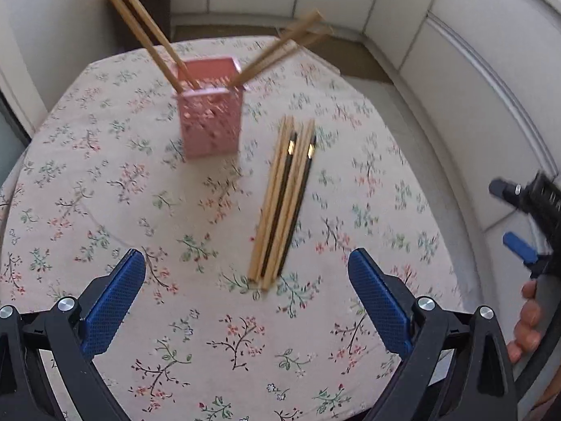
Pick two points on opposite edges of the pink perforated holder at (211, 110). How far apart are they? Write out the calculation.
Actual span ~ 6.6 cm
Edges: (178, 110), (242, 102)
Apparent span = sqrt((242 - 178)**2 + (110 - 102)**2) = 64 px
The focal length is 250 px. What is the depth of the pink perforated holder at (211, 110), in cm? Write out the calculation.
Depth = focal length * actual span / apparent span = 250 * 6.6 / 64 = 25.8 cm
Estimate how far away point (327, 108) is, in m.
0.385
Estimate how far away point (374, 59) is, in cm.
103.8
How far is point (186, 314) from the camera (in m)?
0.211
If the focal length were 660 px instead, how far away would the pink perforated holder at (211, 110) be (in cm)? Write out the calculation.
Depth = focal length * actual span / apparent span = 660 * 6.6 / 64 = 68.1 cm
